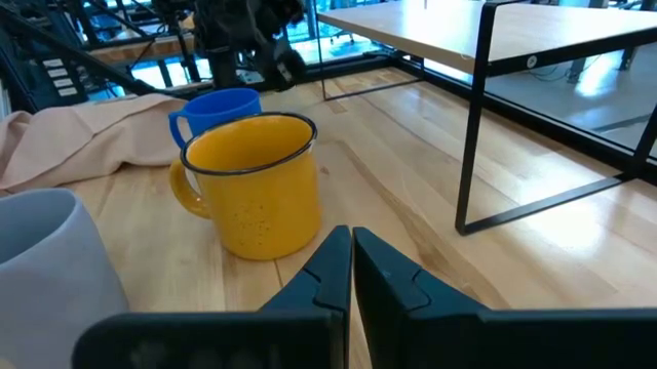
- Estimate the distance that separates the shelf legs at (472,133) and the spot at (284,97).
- Approx. 0.485 metres
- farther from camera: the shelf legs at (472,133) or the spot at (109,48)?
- The spot at (109,48)
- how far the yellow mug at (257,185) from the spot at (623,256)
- Approx. 0.291 metres
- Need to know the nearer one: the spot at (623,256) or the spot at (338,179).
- The spot at (623,256)
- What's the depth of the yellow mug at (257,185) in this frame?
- Approx. 0.243 metres
